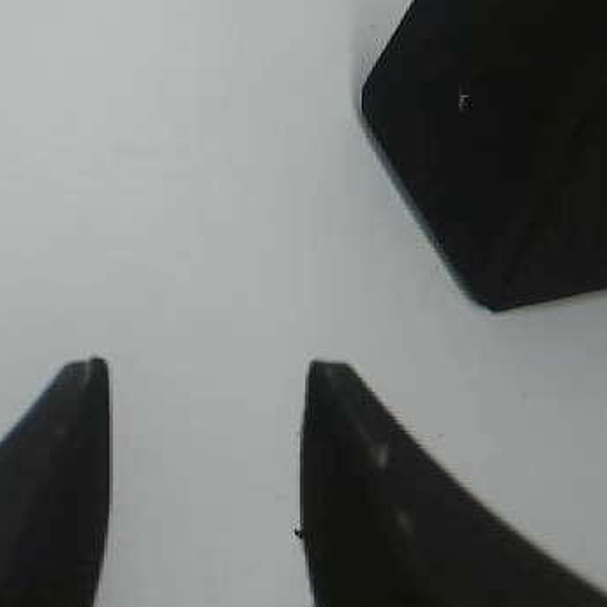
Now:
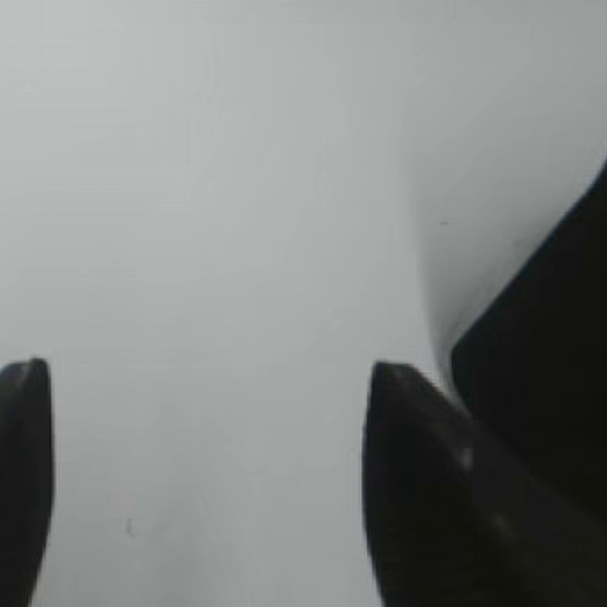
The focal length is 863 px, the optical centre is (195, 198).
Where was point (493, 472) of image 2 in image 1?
on the gripper
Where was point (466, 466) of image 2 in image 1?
on the gripper
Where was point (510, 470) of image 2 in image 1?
on the gripper
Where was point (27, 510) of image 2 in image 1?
on the gripper
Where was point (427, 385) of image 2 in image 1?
on the gripper
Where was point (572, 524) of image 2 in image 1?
on the gripper
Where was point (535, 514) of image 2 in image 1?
on the gripper
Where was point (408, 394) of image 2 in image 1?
on the gripper
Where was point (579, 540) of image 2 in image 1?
on the gripper
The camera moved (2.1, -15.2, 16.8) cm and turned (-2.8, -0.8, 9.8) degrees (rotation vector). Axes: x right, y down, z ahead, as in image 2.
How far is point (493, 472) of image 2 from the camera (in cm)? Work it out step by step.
Match in image 1: it moves with the camera, so can't triangulate
Depth by eye: about 8.8 cm
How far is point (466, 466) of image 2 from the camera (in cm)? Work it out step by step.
Match in image 1: it moves with the camera, so can't triangulate
Depth by eye: about 8.9 cm
